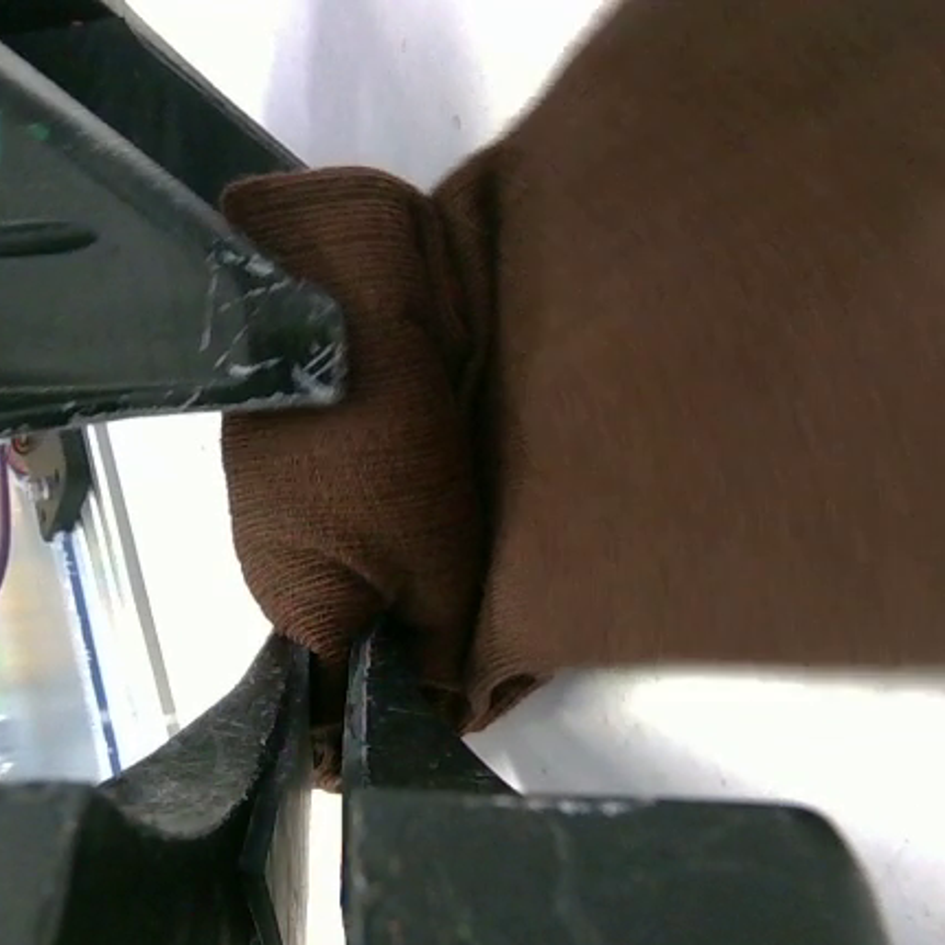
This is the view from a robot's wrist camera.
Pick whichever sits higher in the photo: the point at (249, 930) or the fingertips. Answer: the fingertips
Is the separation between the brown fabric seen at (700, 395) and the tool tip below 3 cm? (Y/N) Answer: N
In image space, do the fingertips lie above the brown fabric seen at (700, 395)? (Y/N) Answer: N
